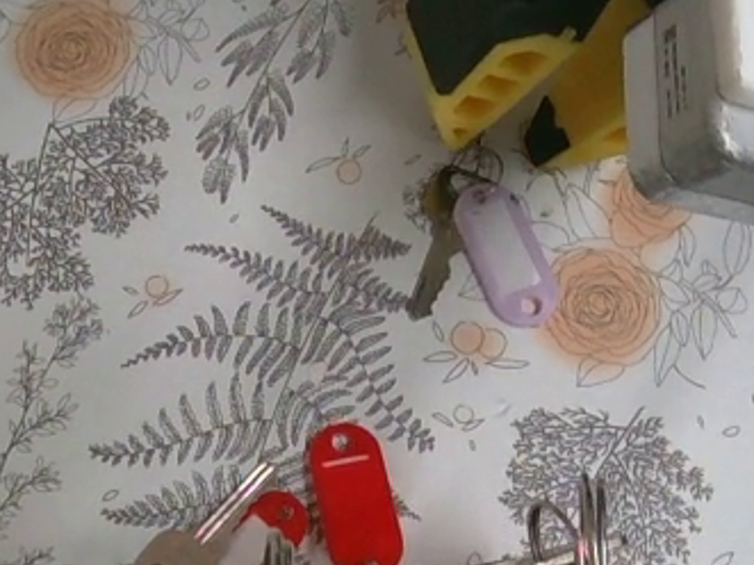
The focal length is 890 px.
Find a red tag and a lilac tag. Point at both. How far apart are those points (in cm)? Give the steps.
Red tag: pixel (347, 468), depth ≈ 26.7 cm
Lilac tag: pixel (495, 224), depth ≈ 28.4 cm
Gap in the image plane ≈ 9.1 cm
Depth gap = 28.4 − 26.7 = 1.7 cm
Straight-line distance = √(gap in the image plane² + depth gap²) = √(9.1² + 1.7²) = 9.3 cm
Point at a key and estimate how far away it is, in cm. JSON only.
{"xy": [181, 554], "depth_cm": 26.9}
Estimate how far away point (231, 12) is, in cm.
30.3
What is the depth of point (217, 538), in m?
0.270
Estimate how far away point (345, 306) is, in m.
0.283
